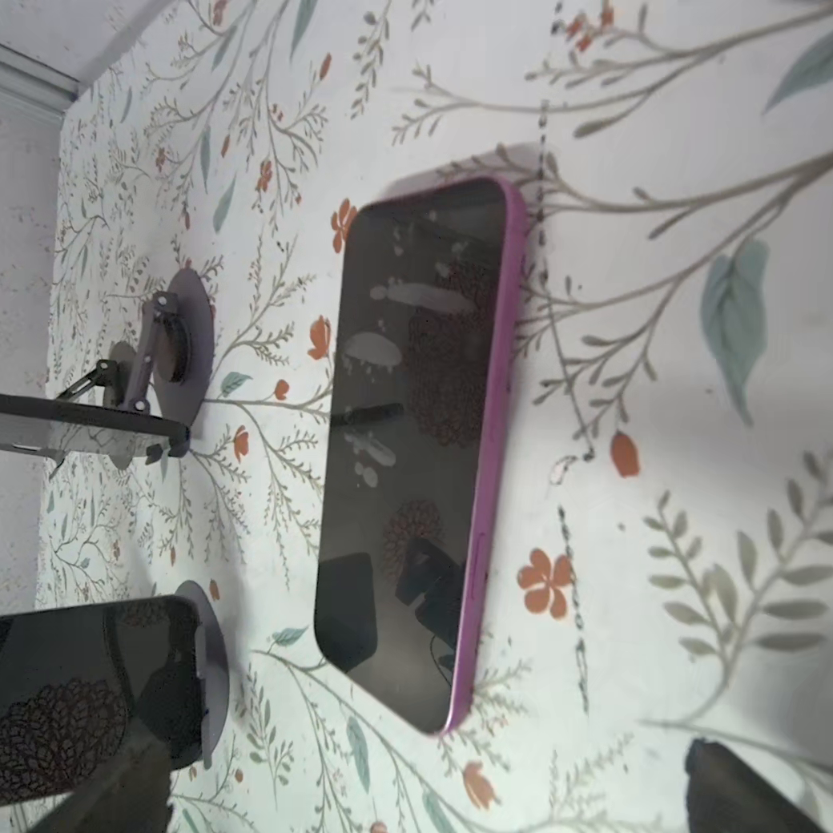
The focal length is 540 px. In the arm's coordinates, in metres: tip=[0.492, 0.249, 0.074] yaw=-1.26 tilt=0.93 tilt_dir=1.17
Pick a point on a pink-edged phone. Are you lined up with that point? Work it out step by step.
Pink-edged phone: pixel (436, 245)
Going straight down, the gripper lands at: (572, 699)
Gap right in the image ≈ -0.030 m
Gap up in the image ≈ 0.112 m
Image right, in the arm's axes = (cos(yaw), sin(yaw)) = (cos(-1.26), sin(-1.26)) = (0.306, -0.952)
Image up, in the arm's axes = (-sin(yaw), cos(yaw)) = (0.952, 0.306)
Move = gap right × image right + gap up × image up = -0.030 × (0.306, -0.952) + 0.112 × (0.952, 0.306) = (0.097, 0.063) m
New position = tip + move = (0.492, 0.249) + (0.097, 0.063) = (0.589, 0.312) m
Distance to move = √(0.097² + 0.063²) = 0.116 m
Lined up (within 0.02 m)? 0.116 ≥ 0.02, so no
